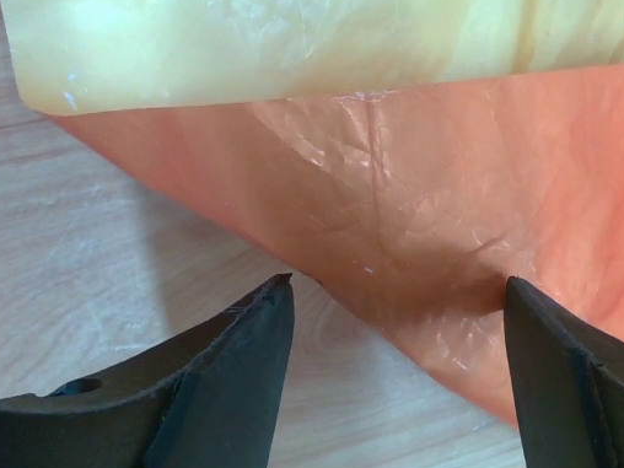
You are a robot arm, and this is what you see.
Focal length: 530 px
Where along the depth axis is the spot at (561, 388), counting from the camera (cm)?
roughly 8.8 cm
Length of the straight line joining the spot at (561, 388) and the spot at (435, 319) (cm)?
roughly 6.4 cm
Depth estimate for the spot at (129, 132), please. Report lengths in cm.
roughly 14.6 cm
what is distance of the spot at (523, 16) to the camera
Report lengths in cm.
roughly 18.9 cm
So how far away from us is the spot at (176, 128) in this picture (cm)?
roughly 14.2 cm
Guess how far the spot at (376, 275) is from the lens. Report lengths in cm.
roughly 14.5 cm
